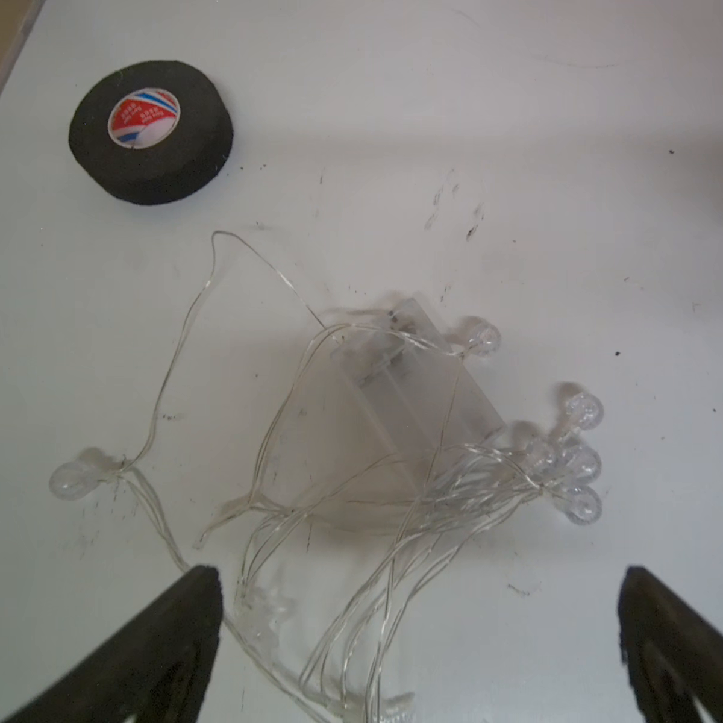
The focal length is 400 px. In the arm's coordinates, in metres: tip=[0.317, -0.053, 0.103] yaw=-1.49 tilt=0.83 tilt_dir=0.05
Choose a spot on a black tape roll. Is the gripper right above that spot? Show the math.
Black tape roll: at (149, 131)
Spot straight below the gripper: (414, 558)
Gap right in the picture ≈ -0.155 m
Gap up in the picture ≈ 0.213 m
Picture right, in the arm's axes = (cos(yaw), sin(yaw)) = (cos(-1.49), sin(-1.49)) = (0.081, -0.997)
Picture up, in the arm's axes = (-sin(yaw), cos(yaw)) = (0.997, 0.081)
Move = gap right · picture right + gap up · picture up = -0.155 · (0.081, -0.997) + 0.213 · (0.997, 0.081) = (0.200, 0.172) m
New position = tip + move = (0.317, -0.053) + (0.200, 0.172) = (0.517, 0.119) m
Length of the move = √(0.200² + 0.172²) = 0.264 m
Lined up (within 0.02 m)? 0.264 ≥ 0.02, so no
